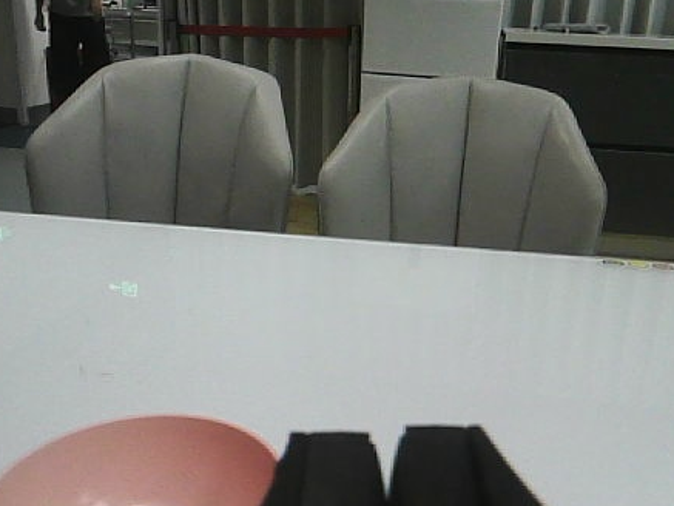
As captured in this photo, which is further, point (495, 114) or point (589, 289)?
point (495, 114)

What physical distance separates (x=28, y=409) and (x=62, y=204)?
928mm

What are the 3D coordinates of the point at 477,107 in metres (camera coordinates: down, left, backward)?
(-0.258, -0.249, -1.346)

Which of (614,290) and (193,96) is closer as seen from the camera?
(614,290)

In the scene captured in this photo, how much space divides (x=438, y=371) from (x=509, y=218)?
2.479 feet

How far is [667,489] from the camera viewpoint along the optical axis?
1.507ft

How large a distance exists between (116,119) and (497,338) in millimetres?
999

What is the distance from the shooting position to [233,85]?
142.0 cm

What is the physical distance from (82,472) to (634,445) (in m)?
0.352

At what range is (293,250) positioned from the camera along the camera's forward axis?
0.880 meters

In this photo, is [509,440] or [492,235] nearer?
[509,440]

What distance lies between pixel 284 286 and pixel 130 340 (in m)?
0.180

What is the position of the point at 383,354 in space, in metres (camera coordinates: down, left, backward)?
(0.084, -0.039, -0.630)

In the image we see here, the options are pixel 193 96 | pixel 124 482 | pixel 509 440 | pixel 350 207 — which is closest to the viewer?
pixel 124 482

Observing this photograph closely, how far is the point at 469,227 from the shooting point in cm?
134.6

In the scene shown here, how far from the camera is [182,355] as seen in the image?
0.616 m

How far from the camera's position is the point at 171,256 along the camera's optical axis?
2.781 ft

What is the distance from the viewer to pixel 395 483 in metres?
0.103

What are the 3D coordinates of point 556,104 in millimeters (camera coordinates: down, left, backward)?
(-255, -376, -1302)

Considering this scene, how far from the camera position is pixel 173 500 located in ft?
1.342

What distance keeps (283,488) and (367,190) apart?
121.7 centimetres

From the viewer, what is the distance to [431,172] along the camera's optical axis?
4.413 ft

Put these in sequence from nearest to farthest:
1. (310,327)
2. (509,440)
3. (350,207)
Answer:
1. (509,440)
2. (310,327)
3. (350,207)
